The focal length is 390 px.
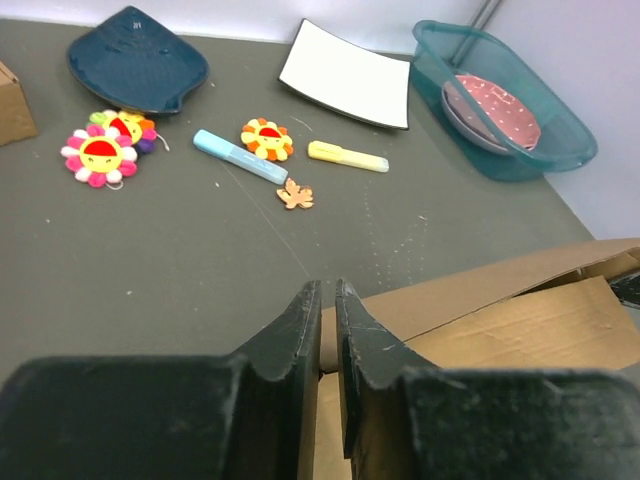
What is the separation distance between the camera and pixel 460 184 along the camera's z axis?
60.8 centimetres

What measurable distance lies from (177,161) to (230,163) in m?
0.06

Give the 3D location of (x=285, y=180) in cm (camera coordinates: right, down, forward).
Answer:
(-5.0, -7.5, 49.0)

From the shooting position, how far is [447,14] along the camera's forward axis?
800 millimetres

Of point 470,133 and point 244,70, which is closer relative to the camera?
point 244,70

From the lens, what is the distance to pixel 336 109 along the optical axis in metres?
0.59

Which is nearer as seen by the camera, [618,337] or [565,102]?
[618,337]

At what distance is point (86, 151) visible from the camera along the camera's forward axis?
1.293ft

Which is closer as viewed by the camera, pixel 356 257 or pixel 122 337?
pixel 122 337

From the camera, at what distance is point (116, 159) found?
40.4 centimetres

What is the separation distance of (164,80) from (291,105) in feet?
0.58

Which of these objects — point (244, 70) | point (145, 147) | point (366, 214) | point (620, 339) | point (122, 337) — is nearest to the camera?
point (620, 339)

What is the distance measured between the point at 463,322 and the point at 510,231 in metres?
0.42

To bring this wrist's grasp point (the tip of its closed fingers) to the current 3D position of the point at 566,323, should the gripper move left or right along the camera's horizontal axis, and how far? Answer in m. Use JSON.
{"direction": "right", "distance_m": 0.154}

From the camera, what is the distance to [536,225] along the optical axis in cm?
61.6

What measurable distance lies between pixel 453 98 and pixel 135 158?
0.52m

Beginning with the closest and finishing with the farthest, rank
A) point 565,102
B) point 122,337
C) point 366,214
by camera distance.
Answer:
1. point 122,337
2. point 366,214
3. point 565,102

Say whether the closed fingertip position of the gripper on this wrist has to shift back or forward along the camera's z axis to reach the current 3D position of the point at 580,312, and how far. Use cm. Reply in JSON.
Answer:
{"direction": "forward", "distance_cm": 10.6}

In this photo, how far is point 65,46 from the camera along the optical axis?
498 mm

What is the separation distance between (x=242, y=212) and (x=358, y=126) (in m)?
0.26

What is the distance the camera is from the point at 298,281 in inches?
16.37

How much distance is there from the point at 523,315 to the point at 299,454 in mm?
214

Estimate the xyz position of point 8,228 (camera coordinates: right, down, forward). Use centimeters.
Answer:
(-28.5, -1.1, 34.7)

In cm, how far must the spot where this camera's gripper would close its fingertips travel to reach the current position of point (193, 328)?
24.3

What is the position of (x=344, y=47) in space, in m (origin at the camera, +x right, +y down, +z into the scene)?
(0.035, -0.345, 0.695)

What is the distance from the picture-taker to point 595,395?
0.103 ft

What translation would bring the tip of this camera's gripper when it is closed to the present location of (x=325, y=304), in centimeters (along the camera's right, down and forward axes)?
(-0.1, 4.8, 26.1)
